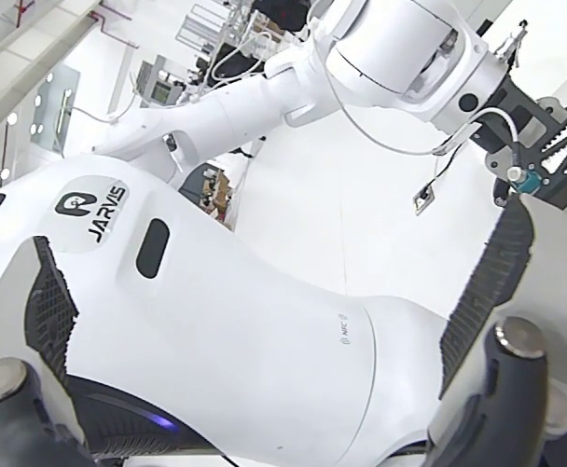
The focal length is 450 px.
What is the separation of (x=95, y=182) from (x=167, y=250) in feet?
0.30

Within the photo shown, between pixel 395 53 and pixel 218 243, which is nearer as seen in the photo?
pixel 395 53

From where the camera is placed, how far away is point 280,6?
2.80 metres

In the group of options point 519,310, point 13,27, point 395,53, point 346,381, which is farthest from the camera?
point 13,27

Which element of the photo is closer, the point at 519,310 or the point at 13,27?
the point at 519,310

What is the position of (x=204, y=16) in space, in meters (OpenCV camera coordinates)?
(-0.802, -2.088, 4.213)

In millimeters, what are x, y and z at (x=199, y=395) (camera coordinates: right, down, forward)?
(-78, 143, 399)

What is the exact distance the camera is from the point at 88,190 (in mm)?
406

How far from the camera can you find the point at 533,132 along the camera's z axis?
350 millimetres

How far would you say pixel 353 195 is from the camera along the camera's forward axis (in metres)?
2.69

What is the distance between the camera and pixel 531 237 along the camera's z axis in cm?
9.1

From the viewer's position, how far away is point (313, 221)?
10.193 ft

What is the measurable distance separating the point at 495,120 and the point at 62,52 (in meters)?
5.22

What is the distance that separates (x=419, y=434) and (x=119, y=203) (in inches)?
14.99

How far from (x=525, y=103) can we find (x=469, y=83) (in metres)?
0.05

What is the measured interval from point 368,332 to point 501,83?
29.2 centimetres

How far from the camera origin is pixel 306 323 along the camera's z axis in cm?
47.5

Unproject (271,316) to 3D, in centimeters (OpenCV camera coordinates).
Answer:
(-1.7, 8.4, 45.6)

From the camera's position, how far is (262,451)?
0.45 meters

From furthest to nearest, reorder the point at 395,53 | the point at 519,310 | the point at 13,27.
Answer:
the point at 13,27 → the point at 395,53 → the point at 519,310

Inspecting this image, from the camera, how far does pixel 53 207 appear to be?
1.272 ft

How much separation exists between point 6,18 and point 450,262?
5024 millimetres

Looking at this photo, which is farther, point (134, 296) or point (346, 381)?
point (346, 381)
